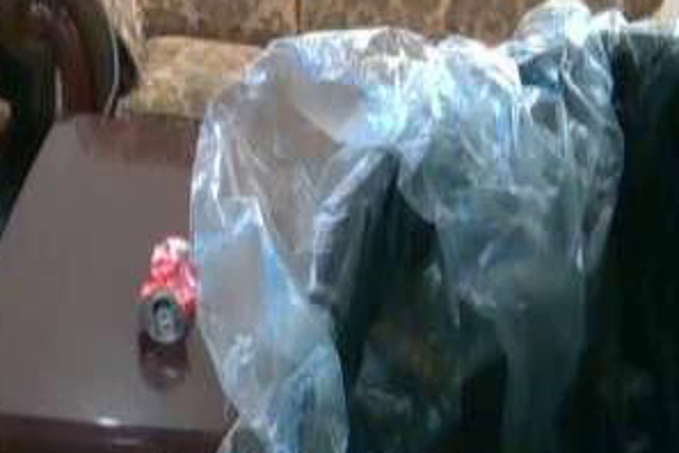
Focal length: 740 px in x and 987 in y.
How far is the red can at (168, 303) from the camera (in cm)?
92.3
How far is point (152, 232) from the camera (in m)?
1.15
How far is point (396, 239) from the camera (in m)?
0.19
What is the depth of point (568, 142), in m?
0.20
